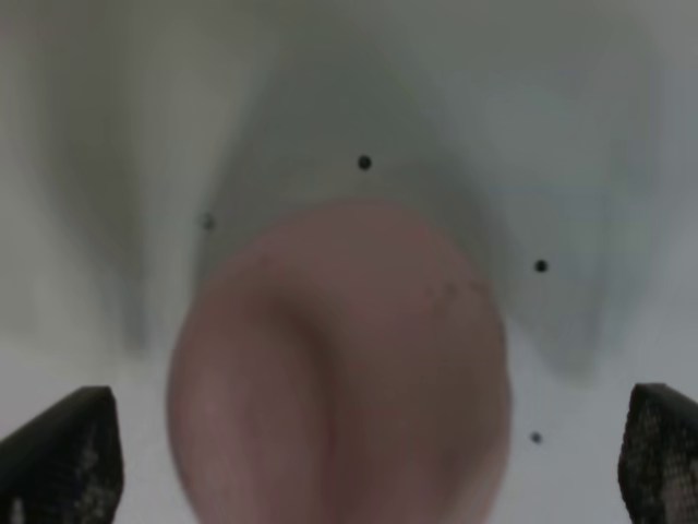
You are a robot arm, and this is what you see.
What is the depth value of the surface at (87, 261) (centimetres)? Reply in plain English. Approximately 13.2 centimeters.
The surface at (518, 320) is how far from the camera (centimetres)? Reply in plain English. I'd say 13.8 centimeters.
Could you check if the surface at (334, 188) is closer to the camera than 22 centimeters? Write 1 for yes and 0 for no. 1
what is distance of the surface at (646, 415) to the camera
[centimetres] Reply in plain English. Estimated at 10.3 centimeters.
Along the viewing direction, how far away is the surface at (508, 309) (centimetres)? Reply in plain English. The surface at (508, 309) sits about 13.7 centimeters away.
